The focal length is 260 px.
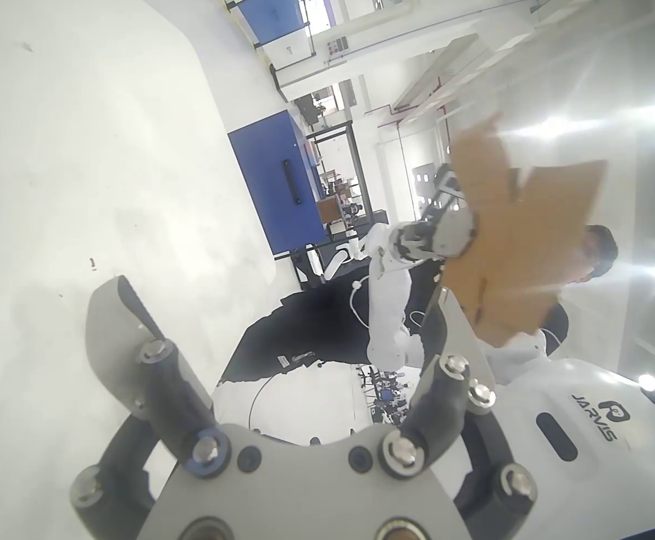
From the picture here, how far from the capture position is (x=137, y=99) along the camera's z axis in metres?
0.336

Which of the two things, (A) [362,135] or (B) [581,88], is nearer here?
(B) [581,88]

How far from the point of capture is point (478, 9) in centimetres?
451.4

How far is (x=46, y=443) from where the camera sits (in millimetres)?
146

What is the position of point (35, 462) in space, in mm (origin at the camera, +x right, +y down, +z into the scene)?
(-188, 125, 136)

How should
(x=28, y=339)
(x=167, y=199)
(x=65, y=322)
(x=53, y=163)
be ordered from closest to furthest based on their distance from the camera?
(x=28, y=339) < (x=65, y=322) < (x=53, y=163) < (x=167, y=199)

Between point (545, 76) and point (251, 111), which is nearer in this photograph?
point (251, 111)

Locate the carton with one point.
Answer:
(518, 252)

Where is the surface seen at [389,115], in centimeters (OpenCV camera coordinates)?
(163.9, -409.6, 709.3)

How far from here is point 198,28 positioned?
94.41 inches

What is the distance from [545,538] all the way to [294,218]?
828mm

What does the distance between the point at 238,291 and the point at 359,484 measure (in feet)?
1.532

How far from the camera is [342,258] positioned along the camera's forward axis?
365.9 centimetres

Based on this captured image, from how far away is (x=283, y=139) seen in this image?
0.783 m

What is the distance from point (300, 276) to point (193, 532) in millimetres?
3807

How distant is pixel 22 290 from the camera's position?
159mm

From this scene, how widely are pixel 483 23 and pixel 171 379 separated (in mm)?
7027

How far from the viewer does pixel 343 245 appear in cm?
375.5
